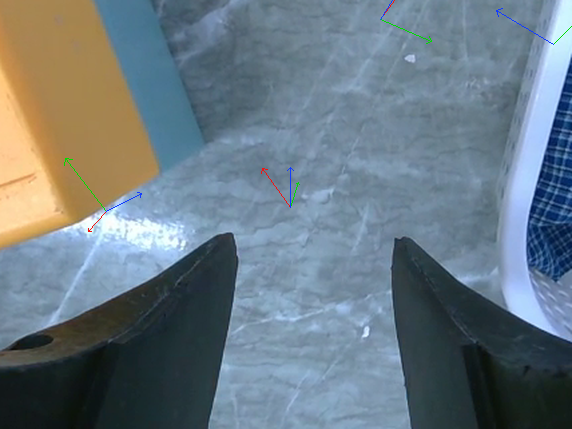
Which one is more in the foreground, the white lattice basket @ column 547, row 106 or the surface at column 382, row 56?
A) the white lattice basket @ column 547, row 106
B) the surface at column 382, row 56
A
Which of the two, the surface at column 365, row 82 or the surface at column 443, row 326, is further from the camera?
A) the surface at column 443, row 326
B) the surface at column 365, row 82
B
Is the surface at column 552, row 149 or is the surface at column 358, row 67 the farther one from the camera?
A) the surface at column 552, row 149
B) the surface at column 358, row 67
B
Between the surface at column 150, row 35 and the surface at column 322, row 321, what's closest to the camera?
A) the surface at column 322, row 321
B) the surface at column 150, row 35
B
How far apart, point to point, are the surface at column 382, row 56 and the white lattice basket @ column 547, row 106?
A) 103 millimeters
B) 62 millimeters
A
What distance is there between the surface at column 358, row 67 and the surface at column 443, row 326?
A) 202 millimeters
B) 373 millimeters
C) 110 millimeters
A
